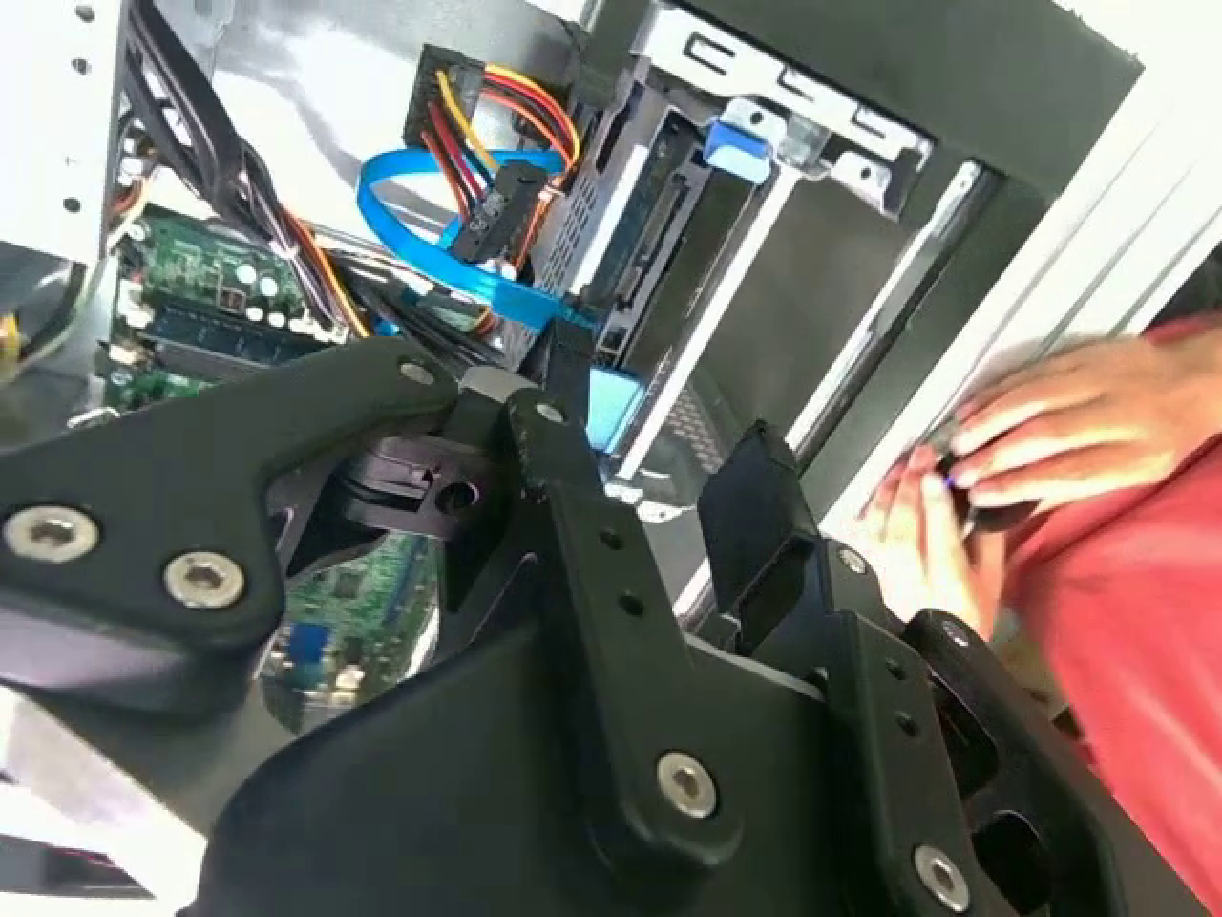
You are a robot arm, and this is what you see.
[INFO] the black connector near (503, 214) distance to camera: 16.1 cm
